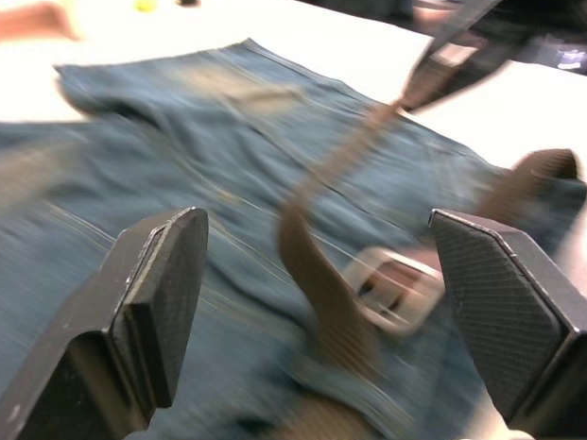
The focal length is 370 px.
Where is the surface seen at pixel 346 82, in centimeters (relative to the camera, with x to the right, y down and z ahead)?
(7.3, -18.9, 51.2)

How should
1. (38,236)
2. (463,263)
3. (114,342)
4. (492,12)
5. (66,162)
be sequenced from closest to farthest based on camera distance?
(114,342), (463,263), (492,12), (38,236), (66,162)

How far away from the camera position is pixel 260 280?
220mm

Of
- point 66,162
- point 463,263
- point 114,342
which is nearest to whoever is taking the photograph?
point 114,342

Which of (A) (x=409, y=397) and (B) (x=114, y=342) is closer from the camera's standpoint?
(B) (x=114, y=342)

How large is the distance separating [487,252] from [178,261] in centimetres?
6.3

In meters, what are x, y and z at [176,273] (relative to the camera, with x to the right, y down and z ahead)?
(-0.023, 0.011, 0.074)

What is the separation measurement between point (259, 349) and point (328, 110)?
313 millimetres

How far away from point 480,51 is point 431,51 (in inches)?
0.88

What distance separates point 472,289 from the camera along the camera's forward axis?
0.271 feet

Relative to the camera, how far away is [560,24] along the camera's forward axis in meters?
0.159

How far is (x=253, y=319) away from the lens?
0.201 m

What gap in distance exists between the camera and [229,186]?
11.61 inches

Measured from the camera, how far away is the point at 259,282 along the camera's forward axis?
21.9cm

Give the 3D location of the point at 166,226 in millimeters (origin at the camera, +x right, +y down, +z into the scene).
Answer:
(-27, 1, 78)

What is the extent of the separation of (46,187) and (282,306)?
18.7cm

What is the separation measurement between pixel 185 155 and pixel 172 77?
0.659 feet

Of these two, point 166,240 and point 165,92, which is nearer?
point 166,240

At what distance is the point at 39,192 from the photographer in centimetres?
25.3

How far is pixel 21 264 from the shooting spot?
209 millimetres

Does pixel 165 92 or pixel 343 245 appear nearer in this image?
pixel 343 245

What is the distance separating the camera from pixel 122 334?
0.059 meters

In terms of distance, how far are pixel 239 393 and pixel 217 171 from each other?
0.617 ft
